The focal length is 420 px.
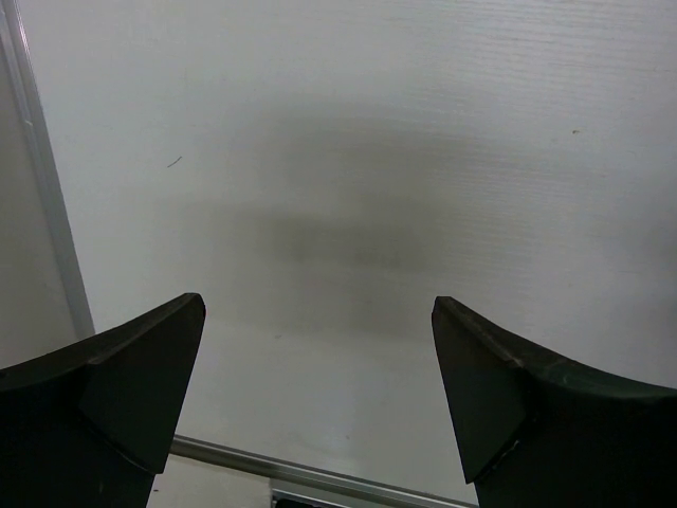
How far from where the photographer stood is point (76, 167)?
26.9 cm

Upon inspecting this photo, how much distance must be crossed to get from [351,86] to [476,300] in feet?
0.47

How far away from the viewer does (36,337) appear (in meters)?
0.34

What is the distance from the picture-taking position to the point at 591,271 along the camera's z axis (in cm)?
23.0

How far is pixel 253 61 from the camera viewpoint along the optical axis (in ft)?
0.71

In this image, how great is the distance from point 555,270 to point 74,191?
1.008 feet

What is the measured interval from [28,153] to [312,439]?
0.29 meters

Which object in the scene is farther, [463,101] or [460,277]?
[460,277]

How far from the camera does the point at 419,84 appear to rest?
0.674 feet

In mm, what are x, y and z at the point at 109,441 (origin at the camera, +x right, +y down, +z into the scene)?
(-48, 40, 90)

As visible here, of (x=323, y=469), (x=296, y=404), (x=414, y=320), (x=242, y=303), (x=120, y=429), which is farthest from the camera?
(x=323, y=469)

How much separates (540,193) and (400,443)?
8.42 inches

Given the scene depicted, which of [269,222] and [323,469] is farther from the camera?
[323,469]

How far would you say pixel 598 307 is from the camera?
0.24m

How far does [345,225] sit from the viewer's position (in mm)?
248

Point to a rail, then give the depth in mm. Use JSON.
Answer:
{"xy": [48, 201], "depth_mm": 288}

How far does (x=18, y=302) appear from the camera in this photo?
1.065ft

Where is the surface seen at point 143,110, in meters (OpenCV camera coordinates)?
(-0.110, -0.086, 0.241)
